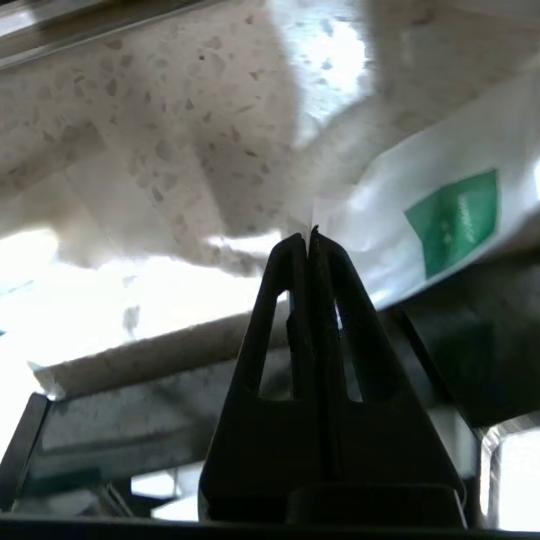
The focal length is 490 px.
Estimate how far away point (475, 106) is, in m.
0.14
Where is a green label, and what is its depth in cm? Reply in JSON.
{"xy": [449, 222], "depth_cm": 15.4}
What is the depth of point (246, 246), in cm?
15.8
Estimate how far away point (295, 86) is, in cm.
13.4
